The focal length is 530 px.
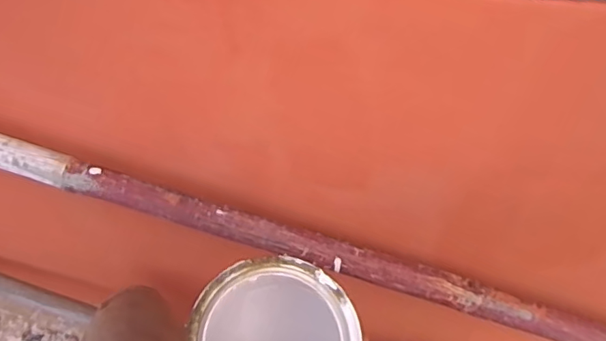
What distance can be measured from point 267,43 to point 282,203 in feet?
0.603

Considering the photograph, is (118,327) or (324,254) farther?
(118,327)

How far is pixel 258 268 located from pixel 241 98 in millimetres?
153

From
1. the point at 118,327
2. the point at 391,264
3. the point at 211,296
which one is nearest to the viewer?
the point at 211,296

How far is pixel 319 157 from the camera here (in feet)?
1.470

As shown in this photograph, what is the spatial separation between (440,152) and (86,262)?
82.6 cm

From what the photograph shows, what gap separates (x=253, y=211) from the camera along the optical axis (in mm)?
518

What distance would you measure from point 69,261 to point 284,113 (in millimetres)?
750

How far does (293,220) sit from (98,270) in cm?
66.3

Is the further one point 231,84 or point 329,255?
point 329,255

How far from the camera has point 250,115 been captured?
43.6 centimetres

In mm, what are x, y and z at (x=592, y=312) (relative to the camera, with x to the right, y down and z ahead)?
(279, 138, 526)

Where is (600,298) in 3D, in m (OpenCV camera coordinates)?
(0.282, 0.123, 0.519)

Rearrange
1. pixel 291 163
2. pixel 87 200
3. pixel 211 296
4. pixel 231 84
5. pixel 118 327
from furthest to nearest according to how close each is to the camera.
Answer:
pixel 87 200 → pixel 118 327 → pixel 291 163 → pixel 231 84 → pixel 211 296

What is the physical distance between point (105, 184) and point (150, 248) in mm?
609

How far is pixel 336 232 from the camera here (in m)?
0.515

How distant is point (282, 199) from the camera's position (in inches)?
19.66

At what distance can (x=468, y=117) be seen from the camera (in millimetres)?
380

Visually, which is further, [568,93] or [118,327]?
[118,327]

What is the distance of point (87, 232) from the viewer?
100.8cm

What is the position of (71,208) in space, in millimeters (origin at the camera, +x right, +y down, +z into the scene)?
(-444, 73, 988)

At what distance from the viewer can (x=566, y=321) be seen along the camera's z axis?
0.526 m

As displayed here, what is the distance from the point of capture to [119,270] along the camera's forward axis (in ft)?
3.411
